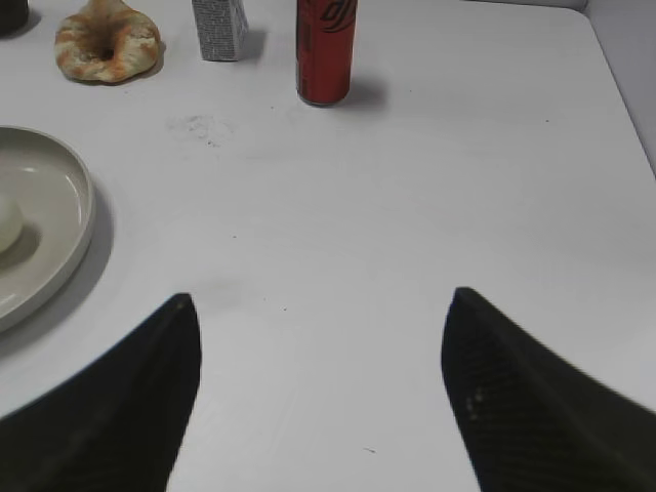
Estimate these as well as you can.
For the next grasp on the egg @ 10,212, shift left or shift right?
left
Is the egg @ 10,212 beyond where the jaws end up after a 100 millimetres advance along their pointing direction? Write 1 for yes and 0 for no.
1
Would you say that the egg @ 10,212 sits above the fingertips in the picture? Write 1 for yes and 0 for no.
1
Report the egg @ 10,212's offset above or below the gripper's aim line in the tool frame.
down: 67 millimetres
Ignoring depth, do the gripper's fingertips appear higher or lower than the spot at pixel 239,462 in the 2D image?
higher
